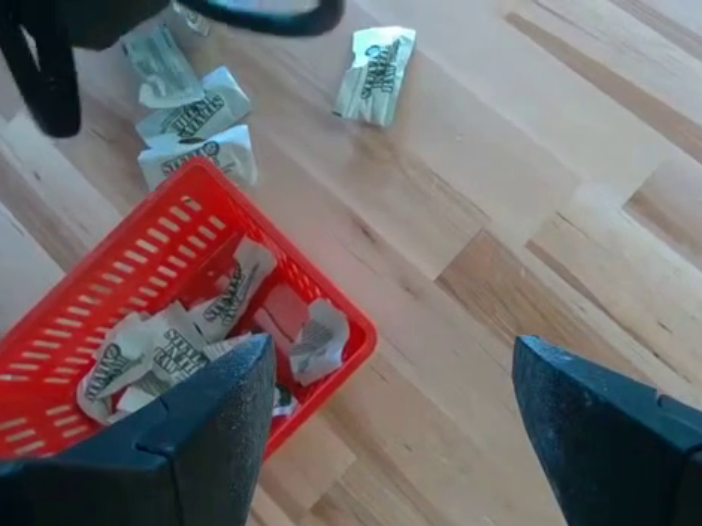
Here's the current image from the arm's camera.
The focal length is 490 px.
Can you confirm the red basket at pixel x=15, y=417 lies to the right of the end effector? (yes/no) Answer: no
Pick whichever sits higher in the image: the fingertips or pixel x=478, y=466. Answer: the fingertips
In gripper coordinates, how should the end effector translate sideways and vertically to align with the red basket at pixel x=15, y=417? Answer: left 16.3 cm and down 8.2 cm
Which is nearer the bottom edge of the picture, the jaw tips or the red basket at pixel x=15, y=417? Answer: the red basket at pixel x=15, y=417
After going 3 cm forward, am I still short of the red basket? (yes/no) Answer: yes
